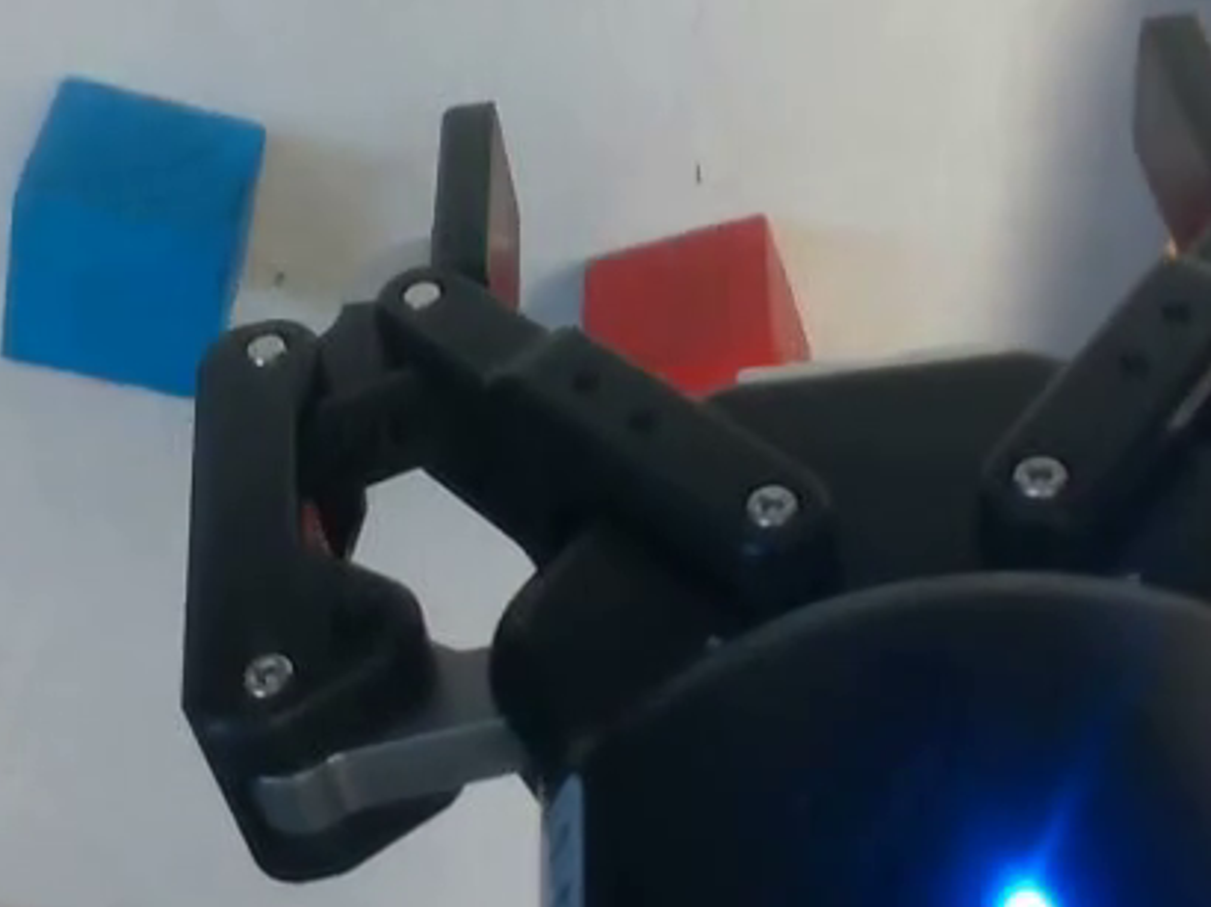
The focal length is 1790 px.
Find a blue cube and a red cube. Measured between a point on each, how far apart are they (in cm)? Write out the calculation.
Blue cube: at (134, 202), depth ≈ 40.7 cm
Red cube: at (698, 305), depth ≈ 43.6 cm
Offset across the image ≈ 13.1 cm
Depth offset = 43.6 − 40.7 = 2.9 cm
Straight-line distance = √(offset across the image² + depth offset²) = √(13.1² + 2.9²) = 13.4 cm
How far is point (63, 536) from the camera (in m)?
0.536
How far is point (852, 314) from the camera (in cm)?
47.6
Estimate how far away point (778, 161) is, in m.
0.446
